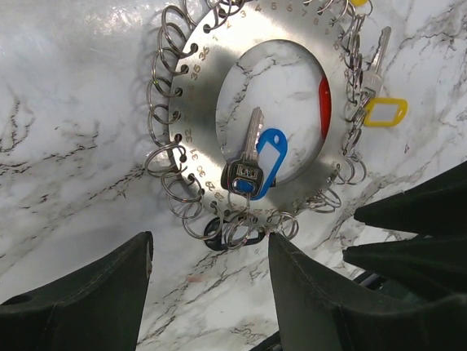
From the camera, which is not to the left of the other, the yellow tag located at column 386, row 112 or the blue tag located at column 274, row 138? The yellow tag
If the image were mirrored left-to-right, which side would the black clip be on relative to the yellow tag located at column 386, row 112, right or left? Right
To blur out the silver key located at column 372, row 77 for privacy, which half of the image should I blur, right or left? Right
